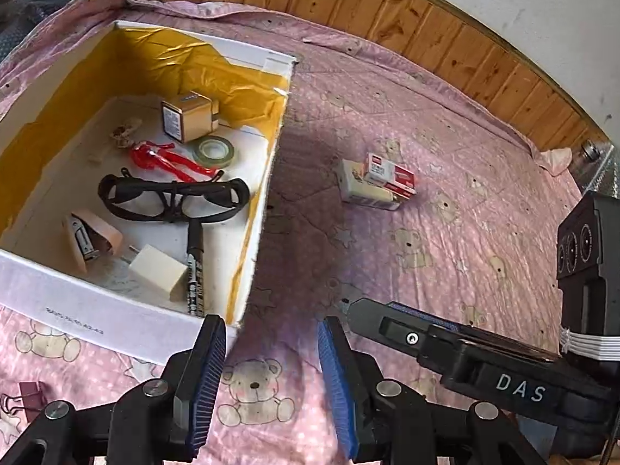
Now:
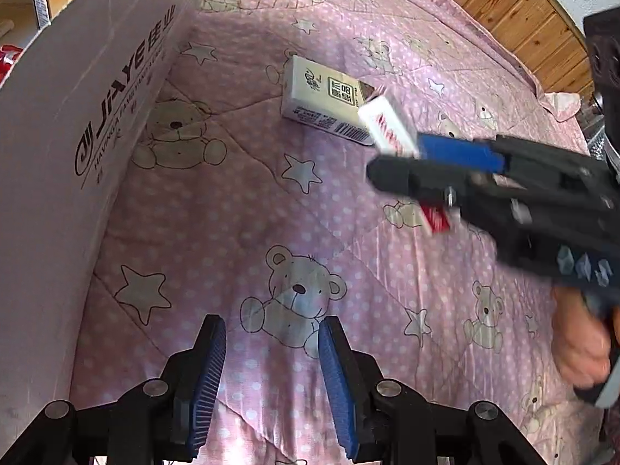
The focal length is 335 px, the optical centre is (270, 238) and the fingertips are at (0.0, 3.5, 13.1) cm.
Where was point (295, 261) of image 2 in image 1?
[342, 285]
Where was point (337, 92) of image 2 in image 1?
[372, 181]
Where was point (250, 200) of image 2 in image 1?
[317, 252]
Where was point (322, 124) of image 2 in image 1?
[365, 202]
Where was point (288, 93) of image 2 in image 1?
[345, 186]
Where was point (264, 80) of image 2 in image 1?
[319, 177]
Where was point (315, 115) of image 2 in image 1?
[362, 198]
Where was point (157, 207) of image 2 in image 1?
[266, 254]
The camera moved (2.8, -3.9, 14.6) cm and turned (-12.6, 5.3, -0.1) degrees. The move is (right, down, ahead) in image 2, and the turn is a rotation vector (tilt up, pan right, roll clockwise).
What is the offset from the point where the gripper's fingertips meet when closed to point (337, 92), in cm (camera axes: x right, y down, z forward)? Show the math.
Match in image 1: (372, 181)
Lens distortion: too large to triangulate
Estimated depth ~ 23.0 cm
Right of the camera ~ 5.0 cm
Down from the camera ~ -10.9 cm
From the fingertips = (right, down, depth) - fingertips = (5.0, -10.9, 23.0) - (0.0, 3.5, 13.1) = (5.0, -14.4, 9.9) cm
Would closing now pinch that exact spot? no
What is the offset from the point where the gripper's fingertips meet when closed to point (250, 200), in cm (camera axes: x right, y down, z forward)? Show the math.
Match in image 1: (317, 252)
Lens distortion: small
With the camera's turn undone = (317, 252) rotated by (12.6, -5.3, 0.1) degrees = (286, 178)
Parallax in x = 286 - 250 = 36 px
Pixels from centre = 286 - 270 = 16 px
Depth = (focal length * move right - pixels from centre * move ahead) / parallax = (335 * 2.8 - 16 * 14.6) / 36 = (938 - 233.6) / 36 = 704.4 / 36 = 19.6 cm
Right of the camera = (x - centre x) * depth / focal length = (250 - 270) * 19.6 / 335 = -1.2 cm
Down from the camera = (y - centre y) * depth / focal length = (200 - 238) * 19.6 / 335 = -2.2 cm
From the fingertips = (right, down, depth) - fingertips = (-1.2, -2.2, 19.6) - (0.0, 3.5, 13.1) = (-1.2, -5.7, 6.5) cm
Would closing now pinch that exact spot? no
